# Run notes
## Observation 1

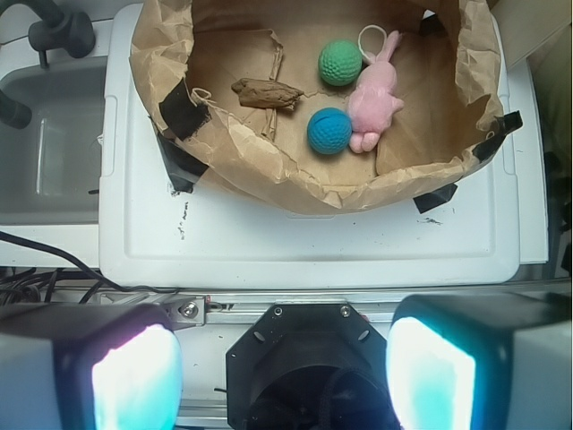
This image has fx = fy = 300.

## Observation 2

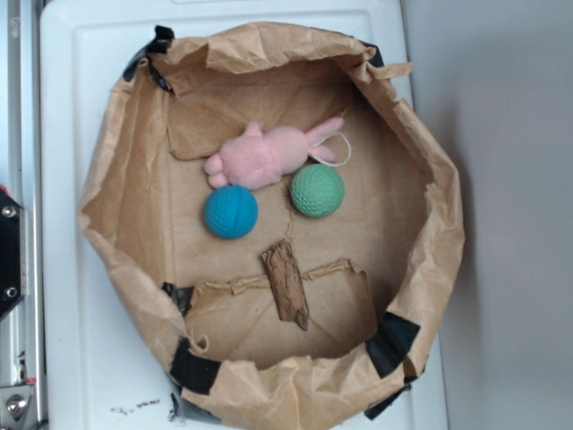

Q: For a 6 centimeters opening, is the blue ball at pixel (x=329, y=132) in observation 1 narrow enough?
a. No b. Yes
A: b
